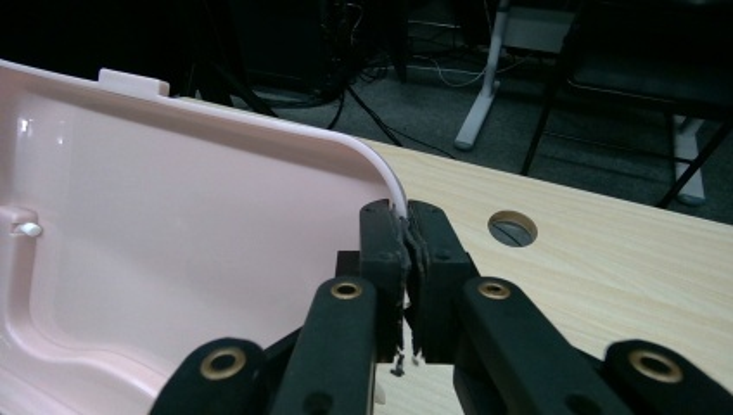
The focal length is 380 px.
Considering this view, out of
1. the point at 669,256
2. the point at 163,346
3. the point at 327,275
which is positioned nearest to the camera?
the point at 327,275

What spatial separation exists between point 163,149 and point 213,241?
48 millimetres

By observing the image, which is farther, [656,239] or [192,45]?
[192,45]

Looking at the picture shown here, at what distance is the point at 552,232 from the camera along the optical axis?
1.264ft

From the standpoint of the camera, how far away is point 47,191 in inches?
7.43

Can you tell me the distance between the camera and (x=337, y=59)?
5.624 ft

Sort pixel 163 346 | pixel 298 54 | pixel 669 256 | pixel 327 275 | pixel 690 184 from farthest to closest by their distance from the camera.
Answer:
pixel 298 54 > pixel 690 184 > pixel 669 256 > pixel 163 346 > pixel 327 275

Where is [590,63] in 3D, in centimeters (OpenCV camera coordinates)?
(60.8, -38.9, 101.0)

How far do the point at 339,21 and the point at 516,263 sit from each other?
66.00 inches

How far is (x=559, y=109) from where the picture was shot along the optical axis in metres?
1.604

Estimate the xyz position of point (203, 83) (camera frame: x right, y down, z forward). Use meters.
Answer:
(-0.620, -0.469, 1.425)

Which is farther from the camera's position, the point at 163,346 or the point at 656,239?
the point at 656,239

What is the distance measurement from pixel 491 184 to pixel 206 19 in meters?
1.322

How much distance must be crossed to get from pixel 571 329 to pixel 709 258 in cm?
16.7

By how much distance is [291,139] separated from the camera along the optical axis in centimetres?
12.8

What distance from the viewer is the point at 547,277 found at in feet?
1.150

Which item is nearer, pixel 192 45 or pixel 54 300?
pixel 54 300

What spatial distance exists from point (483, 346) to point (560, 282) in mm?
330

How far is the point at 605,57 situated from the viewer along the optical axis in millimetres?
1006

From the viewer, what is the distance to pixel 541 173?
1.349m

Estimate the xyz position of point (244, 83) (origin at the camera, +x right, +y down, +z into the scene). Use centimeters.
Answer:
(-49.9, -50.7, 154.5)

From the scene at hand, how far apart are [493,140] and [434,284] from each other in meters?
1.519

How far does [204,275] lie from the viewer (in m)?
0.164
